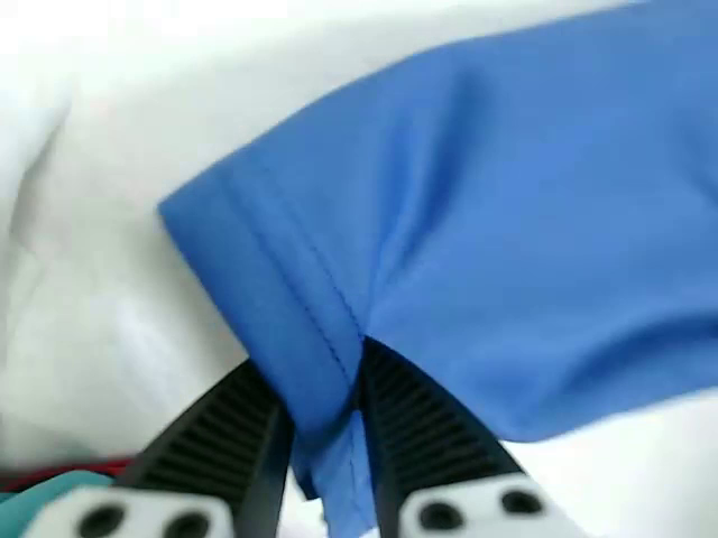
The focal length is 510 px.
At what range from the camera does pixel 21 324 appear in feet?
0.550

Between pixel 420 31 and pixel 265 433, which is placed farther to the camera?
pixel 420 31

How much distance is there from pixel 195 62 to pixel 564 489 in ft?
0.726

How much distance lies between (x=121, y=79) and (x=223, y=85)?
0.026m

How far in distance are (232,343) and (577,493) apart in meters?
0.167

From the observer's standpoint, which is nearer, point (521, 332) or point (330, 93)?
point (330, 93)

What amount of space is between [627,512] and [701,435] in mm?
53

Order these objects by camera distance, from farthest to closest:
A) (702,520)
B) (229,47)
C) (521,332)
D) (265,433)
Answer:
1. (702,520)
2. (521,332)
3. (229,47)
4. (265,433)

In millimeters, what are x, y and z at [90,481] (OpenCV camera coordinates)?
(-99, 78, 187)

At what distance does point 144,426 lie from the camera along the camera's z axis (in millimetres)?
194

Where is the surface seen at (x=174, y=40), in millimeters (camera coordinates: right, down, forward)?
(-47, -58, 130)

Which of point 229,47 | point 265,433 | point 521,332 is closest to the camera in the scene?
point 265,433

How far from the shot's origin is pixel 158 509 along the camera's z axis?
72 millimetres

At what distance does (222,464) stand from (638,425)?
185 millimetres

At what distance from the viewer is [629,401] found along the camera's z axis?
18.2 centimetres

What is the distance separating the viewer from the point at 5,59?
12.6 centimetres

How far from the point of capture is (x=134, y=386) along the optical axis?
7.23 inches

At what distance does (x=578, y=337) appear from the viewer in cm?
17.3

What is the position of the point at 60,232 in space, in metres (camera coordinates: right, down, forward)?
(-0.089, -0.011, 0.151)

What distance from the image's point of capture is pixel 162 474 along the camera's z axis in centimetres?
8.2

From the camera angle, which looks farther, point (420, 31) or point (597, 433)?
point (597, 433)

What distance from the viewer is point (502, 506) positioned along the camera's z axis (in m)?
0.076
